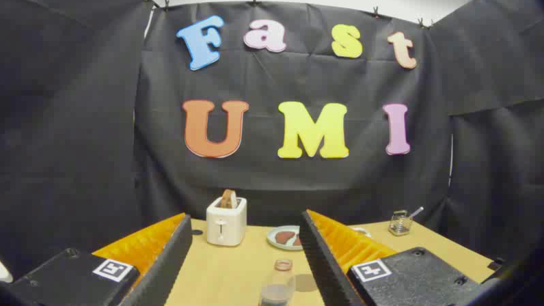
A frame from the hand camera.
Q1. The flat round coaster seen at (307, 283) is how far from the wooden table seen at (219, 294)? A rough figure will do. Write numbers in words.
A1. twenty-three centimetres

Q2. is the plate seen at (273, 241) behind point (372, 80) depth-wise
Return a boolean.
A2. false

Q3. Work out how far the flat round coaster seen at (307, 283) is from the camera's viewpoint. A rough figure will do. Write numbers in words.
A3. fifty-one centimetres

